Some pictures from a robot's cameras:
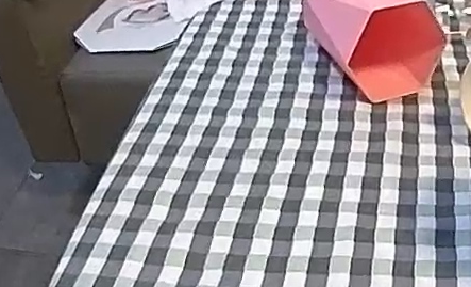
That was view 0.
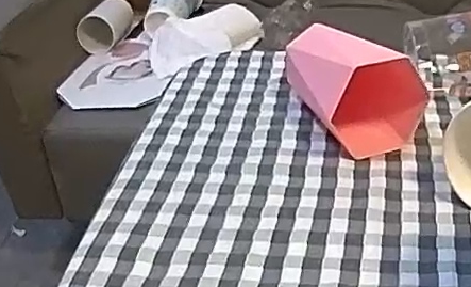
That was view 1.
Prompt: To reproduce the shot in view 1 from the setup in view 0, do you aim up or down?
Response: up

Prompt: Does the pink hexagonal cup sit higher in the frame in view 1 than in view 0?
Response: no

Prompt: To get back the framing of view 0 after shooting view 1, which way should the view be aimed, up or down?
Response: down

